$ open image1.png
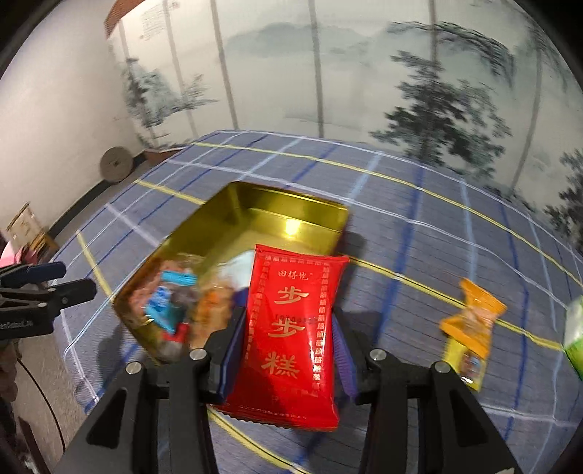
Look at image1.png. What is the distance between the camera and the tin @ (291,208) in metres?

~0.288 m

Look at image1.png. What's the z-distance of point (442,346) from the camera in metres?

~0.169 m

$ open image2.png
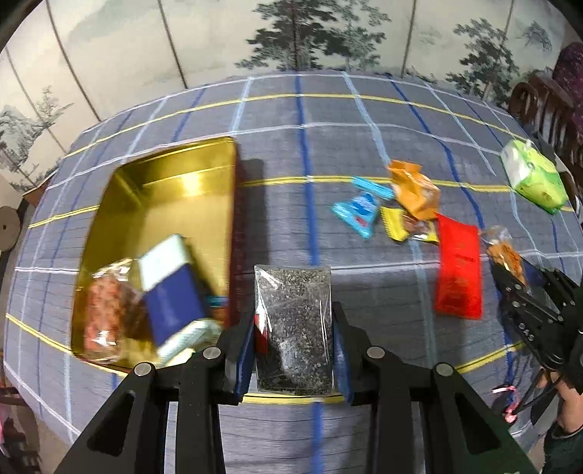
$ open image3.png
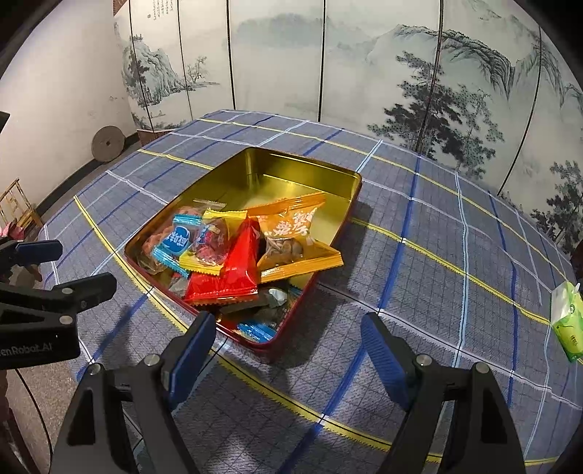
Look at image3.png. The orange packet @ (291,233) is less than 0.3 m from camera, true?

yes

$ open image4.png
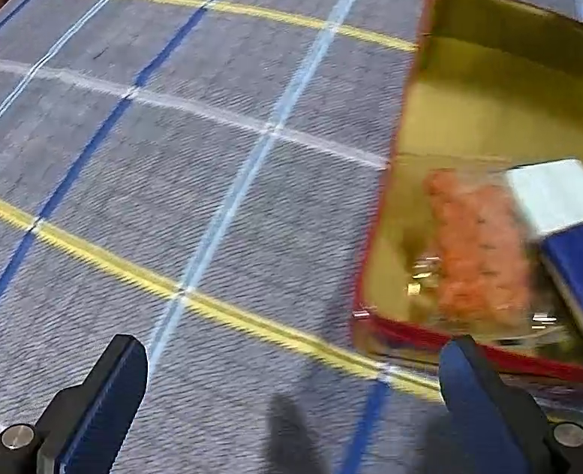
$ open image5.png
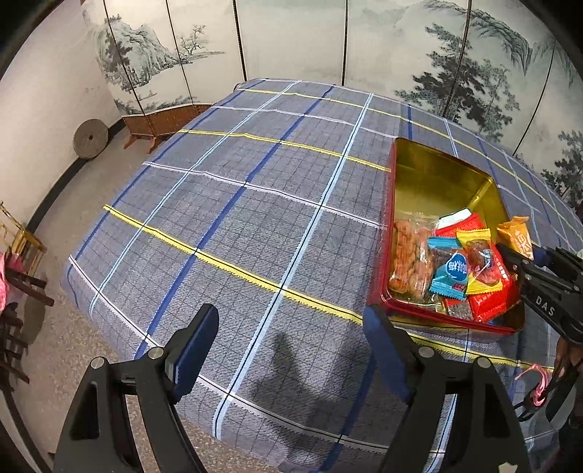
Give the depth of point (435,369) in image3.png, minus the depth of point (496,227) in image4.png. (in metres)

-0.120 m

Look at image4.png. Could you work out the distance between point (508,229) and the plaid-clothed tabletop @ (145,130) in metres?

~0.212 m

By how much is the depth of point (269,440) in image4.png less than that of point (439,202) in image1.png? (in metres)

0.129 m

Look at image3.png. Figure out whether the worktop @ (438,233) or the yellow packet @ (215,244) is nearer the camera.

the yellow packet

